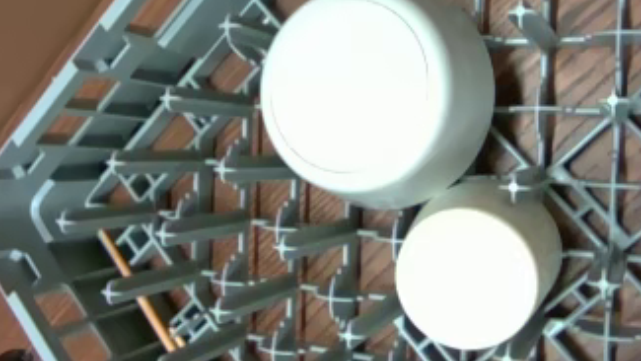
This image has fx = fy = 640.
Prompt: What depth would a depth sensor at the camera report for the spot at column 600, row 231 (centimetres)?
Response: About 32.4 cm from the camera.

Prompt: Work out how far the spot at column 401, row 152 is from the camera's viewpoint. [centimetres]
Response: It's about 28.5 cm away.

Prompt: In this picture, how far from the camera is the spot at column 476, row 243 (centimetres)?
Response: The depth is 25.5 cm.

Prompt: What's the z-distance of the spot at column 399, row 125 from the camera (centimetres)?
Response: About 28.5 cm from the camera.

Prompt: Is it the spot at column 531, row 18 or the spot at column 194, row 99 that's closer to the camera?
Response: The spot at column 531, row 18 is in front.

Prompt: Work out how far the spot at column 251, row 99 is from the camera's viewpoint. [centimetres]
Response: Estimated at 41.5 cm.

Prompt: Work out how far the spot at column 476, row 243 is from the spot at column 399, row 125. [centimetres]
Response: Roughly 6.4 cm.

